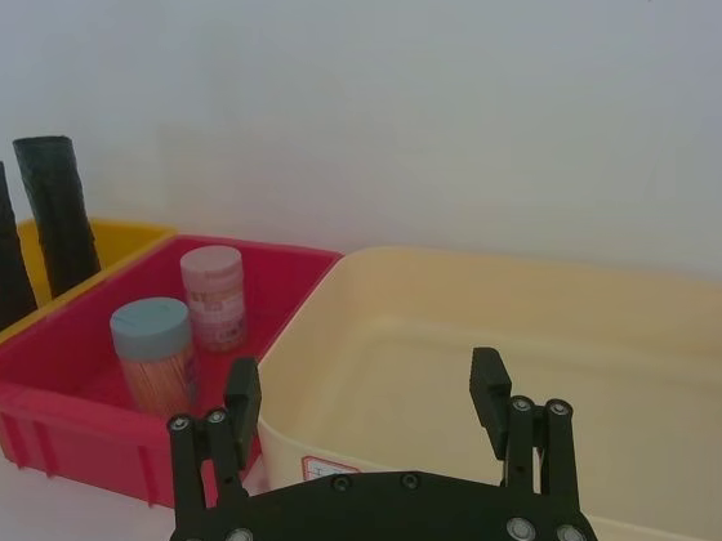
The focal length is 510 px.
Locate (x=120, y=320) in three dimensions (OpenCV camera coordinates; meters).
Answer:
(-0.156, 0.032, 0.323)

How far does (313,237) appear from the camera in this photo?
51.0 cm

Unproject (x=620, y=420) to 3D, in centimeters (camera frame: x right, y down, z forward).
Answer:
(17.8, 10.3, 35.3)

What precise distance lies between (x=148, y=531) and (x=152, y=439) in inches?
2.59

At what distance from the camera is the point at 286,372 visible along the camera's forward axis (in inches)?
12.77

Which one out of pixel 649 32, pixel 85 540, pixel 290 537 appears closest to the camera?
pixel 290 537

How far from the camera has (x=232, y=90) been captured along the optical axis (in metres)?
0.477

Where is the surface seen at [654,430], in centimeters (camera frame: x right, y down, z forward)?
(19.6, 10.7, 34.3)

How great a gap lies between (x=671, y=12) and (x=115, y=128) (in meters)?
0.508

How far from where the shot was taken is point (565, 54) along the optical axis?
1.199 feet

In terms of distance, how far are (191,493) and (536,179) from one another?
371mm

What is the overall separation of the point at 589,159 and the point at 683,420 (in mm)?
199

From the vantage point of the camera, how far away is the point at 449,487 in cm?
11.5

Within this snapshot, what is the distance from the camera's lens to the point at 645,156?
1.241 feet

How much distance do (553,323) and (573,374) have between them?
4.5 cm

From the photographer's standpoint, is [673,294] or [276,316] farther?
[276,316]

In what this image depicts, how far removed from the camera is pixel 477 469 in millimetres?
321

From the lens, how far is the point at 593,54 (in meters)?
0.358

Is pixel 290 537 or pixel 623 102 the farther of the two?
pixel 623 102

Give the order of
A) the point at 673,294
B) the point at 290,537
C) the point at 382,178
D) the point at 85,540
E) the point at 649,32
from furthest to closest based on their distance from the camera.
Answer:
1. the point at 382,178
2. the point at 673,294
3. the point at 649,32
4. the point at 85,540
5. the point at 290,537

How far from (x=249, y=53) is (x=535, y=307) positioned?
33.9 cm

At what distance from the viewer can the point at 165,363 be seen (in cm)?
32.3

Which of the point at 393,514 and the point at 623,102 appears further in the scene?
the point at 623,102
